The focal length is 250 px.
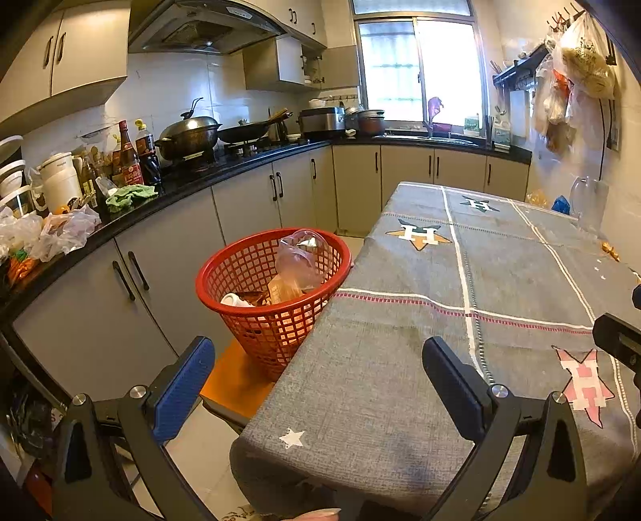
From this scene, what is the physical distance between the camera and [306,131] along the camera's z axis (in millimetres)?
1622

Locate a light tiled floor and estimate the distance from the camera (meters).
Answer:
(200,448), 0.632 meters

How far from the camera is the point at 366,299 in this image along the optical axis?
0.243 meters

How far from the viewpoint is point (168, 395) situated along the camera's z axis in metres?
0.064

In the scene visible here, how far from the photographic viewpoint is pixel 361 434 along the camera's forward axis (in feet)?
0.431

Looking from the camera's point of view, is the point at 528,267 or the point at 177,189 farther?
the point at 177,189

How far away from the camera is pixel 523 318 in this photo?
0.631ft

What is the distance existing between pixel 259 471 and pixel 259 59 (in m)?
1.956

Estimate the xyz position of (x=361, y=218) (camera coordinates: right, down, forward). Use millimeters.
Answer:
(321, -366, 1840)

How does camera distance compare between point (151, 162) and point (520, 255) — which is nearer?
point (520, 255)

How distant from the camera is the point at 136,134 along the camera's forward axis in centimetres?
67.1

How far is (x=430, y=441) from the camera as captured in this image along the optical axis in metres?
0.118

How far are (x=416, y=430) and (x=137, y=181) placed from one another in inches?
37.04

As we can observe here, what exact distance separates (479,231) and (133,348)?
0.909m

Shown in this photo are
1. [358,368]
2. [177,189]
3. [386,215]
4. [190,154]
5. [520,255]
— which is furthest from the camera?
[190,154]

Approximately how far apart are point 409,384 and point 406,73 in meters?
2.411

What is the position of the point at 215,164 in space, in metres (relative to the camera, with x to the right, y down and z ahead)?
(-0.444, -0.440, 0.928)

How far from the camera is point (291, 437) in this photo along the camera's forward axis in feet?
0.435
